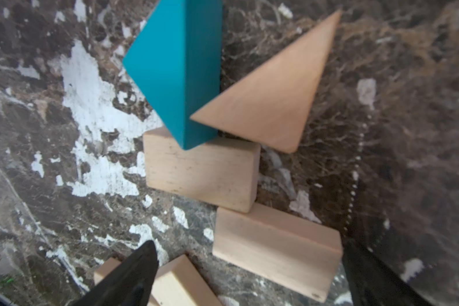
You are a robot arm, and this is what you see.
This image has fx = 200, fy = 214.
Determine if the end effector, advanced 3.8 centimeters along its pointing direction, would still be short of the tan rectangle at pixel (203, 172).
no
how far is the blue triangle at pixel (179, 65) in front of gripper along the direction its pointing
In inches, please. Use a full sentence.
For the fingertips to be even with the blue triangle at pixel (179, 65), the arm must advance 0.5 inches.
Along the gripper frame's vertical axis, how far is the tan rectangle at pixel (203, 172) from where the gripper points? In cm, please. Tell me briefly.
It's 3.2 centimeters up.
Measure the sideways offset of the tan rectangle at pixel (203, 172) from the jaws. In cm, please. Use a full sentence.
For the fingers to line up with the tan rectangle at pixel (203, 172), the hand should shift 2.4 centimeters left.
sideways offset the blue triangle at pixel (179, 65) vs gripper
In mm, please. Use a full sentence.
I need to move sideways to line up with the blue triangle at pixel (179, 65), and the move is 27 millimeters left.
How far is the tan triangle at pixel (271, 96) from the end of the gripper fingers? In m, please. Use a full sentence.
The distance from the fingertips to the tan triangle at pixel (271, 96) is 0.072 meters.
